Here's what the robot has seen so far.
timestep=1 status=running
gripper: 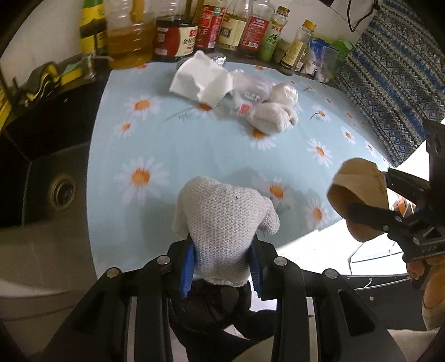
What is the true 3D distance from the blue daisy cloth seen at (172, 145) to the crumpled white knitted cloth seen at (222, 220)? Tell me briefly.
159 millimeters
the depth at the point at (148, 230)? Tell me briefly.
I'd say 166 millimeters.
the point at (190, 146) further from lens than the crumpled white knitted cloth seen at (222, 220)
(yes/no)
yes
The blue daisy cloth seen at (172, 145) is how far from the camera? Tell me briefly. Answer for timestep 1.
216 millimeters, roughly.
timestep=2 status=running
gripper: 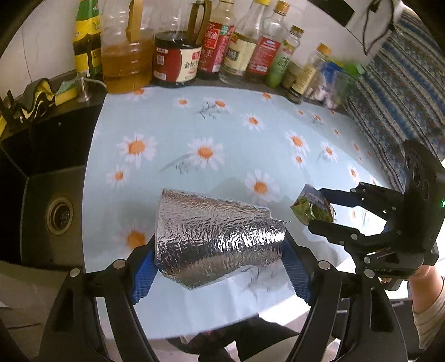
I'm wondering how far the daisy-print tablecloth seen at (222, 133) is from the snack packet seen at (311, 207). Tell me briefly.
About 190 millimeters apart.
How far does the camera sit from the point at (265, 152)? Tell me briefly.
291 millimeters or so.
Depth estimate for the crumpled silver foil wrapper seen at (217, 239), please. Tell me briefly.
Maybe 93 millimeters.
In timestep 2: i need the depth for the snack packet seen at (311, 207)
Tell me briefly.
It's roughly 158 millimeters from the lens.
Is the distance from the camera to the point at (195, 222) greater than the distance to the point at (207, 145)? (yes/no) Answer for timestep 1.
no
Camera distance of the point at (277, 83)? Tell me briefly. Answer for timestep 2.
The camera is 413 millimeters from the point at (277, 83).
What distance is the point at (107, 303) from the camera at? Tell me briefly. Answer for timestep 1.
Looks like 45 millimeters.
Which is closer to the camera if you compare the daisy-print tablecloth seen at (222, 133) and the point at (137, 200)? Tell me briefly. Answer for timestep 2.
The point at (137, 200).
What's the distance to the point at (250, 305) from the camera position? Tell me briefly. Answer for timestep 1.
Close to 430 millimeters.
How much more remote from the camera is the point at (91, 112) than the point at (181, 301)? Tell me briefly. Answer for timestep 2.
Something like 94 millimeters.
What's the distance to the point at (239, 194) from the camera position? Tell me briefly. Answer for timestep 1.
It's 98 millimeters away.
